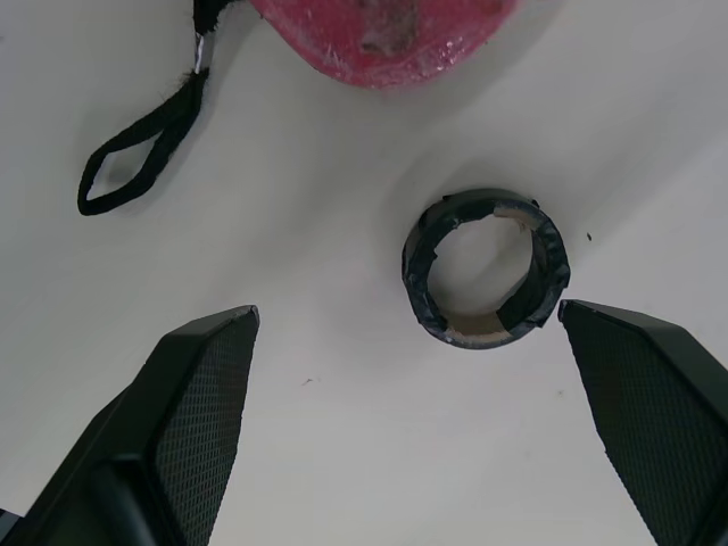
depth of point (543,232)
Use a full sentence.
The camera sees point (543,232) at a depth of 10.9 cm.
Estimate how far from the lens point (93,203) is. Use a full sentence.
Point (93,203) sits 11.3 cm from the camera.
Find the depth of point (441,254). Use a full sentence.
Looking through the camera, point (441,254) is about 12.6 cm away.
How far are point (461,276) and point (513,312) from each other? Use a full sentence.
The distance from point (461,276) to point (513,312) is 1.8 cm.
Please tell me the depth of point (377,190) as seen from the camera. Use a full sentence.
Along the camera's viewing axis, point (377,190) is 11.9 cm out.
Camera-to-point (542,189) range? Use a full sentence.
Point (542,189) is at a depth of 11.9 cm.
